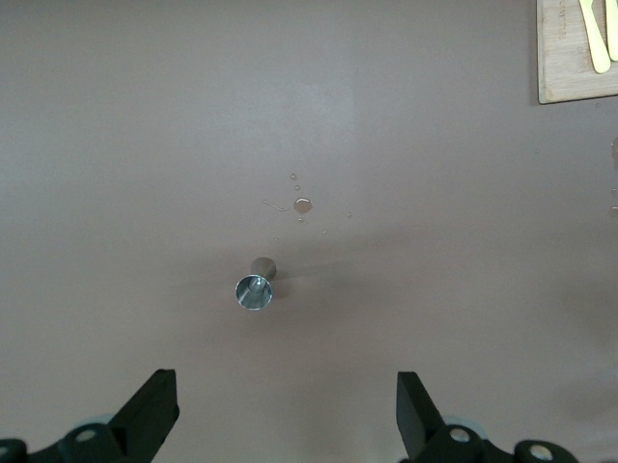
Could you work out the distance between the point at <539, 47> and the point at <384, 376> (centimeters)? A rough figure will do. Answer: About 57 centimeters.
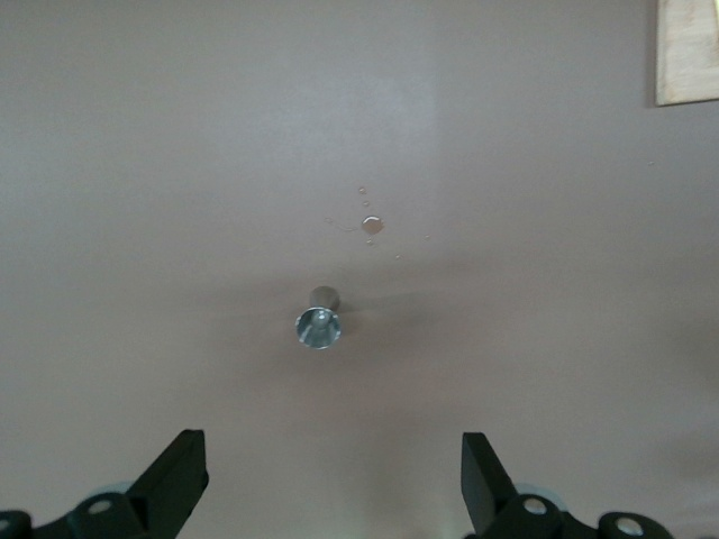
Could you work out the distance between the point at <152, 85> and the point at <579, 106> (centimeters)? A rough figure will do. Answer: About 53 centimeters.
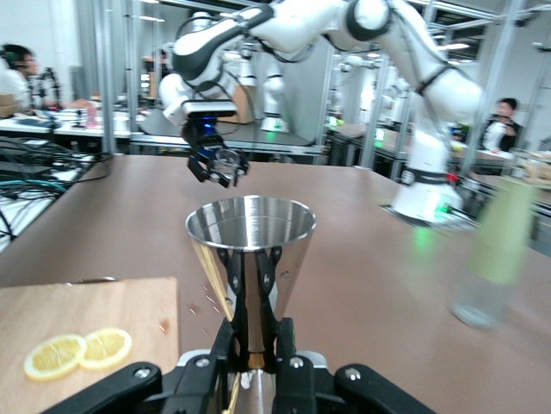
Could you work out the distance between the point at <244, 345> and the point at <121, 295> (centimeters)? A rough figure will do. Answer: About 42 centimeters.
